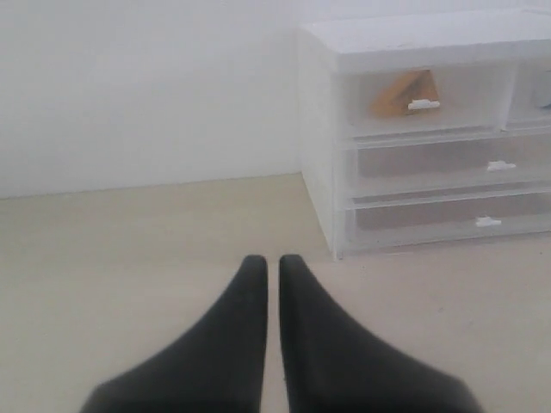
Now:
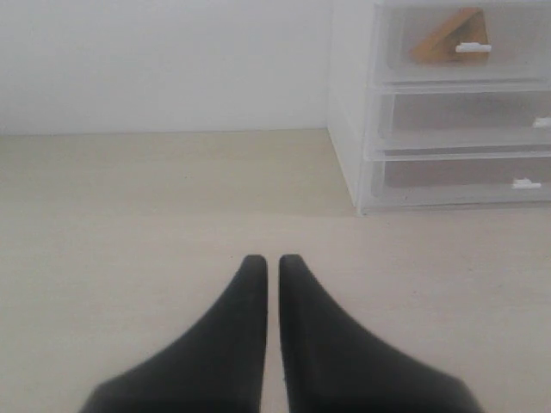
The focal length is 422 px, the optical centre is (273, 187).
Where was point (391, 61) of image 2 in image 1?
[352, 119]
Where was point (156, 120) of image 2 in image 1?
[135, 174]
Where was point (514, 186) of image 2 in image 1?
[477, 224]
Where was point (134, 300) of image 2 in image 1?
[118, 366]
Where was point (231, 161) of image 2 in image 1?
[209, 212]
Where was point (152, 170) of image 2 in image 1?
[133, 227]
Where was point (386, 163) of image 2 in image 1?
[356, 210]
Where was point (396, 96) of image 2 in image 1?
[359, 151]
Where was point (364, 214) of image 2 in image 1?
[340, 259]
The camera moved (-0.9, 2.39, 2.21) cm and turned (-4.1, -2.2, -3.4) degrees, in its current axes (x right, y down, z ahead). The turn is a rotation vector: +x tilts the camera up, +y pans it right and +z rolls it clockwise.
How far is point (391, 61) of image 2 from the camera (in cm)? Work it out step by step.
In image 1: (352, 119)
Lens distortion: small
Without the rotation = (352, 119) rotated by (4.1, 2.2, 3.4) degrees = (375, 92)
Parallax in y = 92 - 61 = 31 px
Pixels from centre = 92 - 187 = -95 px
Depth = (focal length * move down - pixels from centre * move ahead) / parallax = (422 * 2.39 - (-95) * 2.21) / 31 = (1008.58 - (-209.95)) / 31 = 1218.53 / 31 = 39.3 cm
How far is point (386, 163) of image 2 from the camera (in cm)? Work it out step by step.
In image 1: (356, 210)
Lens distortion: small
Without the rotation = (356, 210) rotated by (4.1, 2.2, 3.4) degrees = (372, 185)
Parallax in y = 185 - 163 = 22 px
Pixels from centre = 185 - 187 = -2 px
Depth = (focal length * move down - pixels from centre * move ahead) / parallax = (422 * 2.39 - (-2) * 2.21) / 22 = (1008.58 - (-4.42)) / 22 = 1013 / 22 = 46.0 cm
